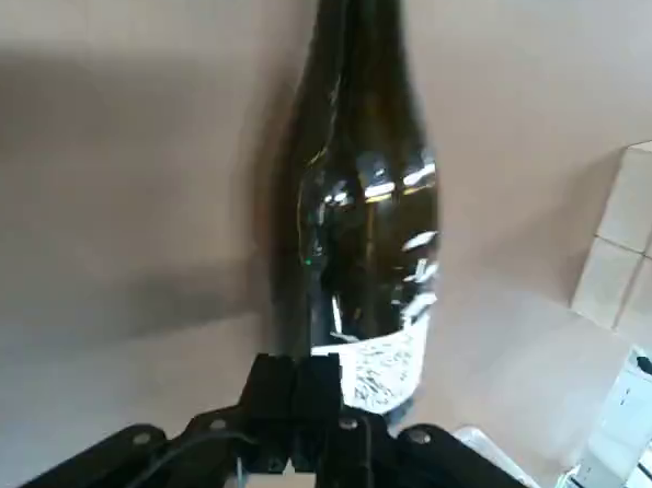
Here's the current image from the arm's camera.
depth of the point at (437, 325)
A rough figure will do. -> 37 cm.
what depth is the point at (279, 280) at
A rough figure will do. -> Close to 21 cm.
Is the camera closer to the point at (396, 187) than to the point at (490, 433)? -> yes
